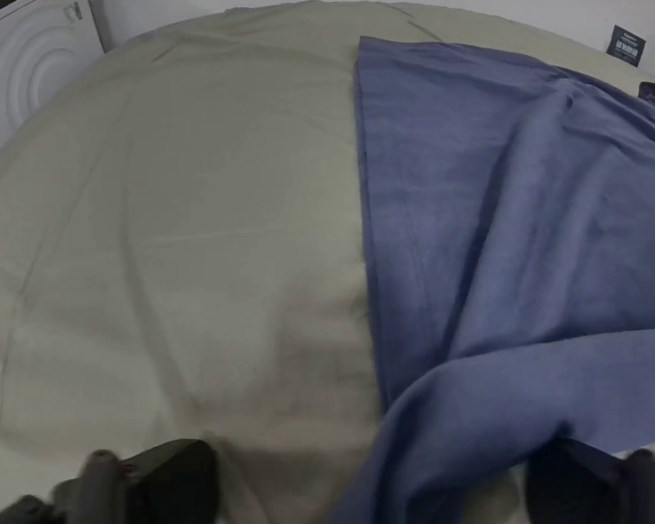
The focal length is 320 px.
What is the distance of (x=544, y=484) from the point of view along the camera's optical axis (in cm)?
6.3

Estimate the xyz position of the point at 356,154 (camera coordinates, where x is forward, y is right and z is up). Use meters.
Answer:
(0.196, 0.017, 0.070)

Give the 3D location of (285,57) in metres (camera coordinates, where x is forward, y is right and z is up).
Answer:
(0.326, -0.056, 0.241)

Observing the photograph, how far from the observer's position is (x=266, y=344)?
0.421 feet

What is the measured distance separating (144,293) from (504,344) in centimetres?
17.4

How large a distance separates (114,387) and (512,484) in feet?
0.574

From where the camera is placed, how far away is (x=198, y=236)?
0.551 feet

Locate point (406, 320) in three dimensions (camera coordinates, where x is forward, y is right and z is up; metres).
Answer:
(0.128, 0.033, -0.025)

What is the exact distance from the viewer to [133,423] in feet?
0.364

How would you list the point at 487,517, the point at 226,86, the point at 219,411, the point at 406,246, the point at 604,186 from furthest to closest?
the point at 226,86 → the point at 604,186 → the point at 406,246 → the point at 219,411 → the point at 487,517

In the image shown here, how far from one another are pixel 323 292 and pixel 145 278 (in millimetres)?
99

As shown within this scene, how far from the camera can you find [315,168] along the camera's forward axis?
19.1cm

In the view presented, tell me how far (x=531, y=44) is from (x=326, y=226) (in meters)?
0.626

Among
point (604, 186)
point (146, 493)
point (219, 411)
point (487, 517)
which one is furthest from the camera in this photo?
point (604, 186)

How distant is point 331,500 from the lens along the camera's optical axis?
9.0 cm

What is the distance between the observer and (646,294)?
4.66 inches

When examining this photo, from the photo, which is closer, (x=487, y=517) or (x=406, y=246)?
(x=487, y=517)

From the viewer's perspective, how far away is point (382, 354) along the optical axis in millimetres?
120

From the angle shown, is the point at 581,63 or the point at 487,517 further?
the point at 581,63

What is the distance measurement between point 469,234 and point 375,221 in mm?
49

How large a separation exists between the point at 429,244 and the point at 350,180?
63 millimetres

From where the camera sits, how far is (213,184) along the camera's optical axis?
0.193 metres

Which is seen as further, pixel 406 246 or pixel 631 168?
pixel 631 168
